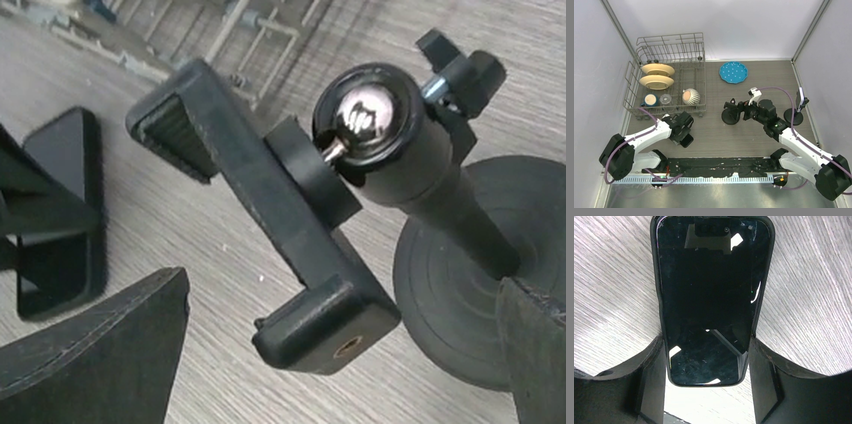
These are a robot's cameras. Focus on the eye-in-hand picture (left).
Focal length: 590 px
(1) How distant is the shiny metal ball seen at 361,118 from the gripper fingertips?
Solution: 4.5 cm.
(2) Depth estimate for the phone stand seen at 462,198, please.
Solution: 17.3 cm.
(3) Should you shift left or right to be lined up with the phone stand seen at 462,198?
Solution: Right.
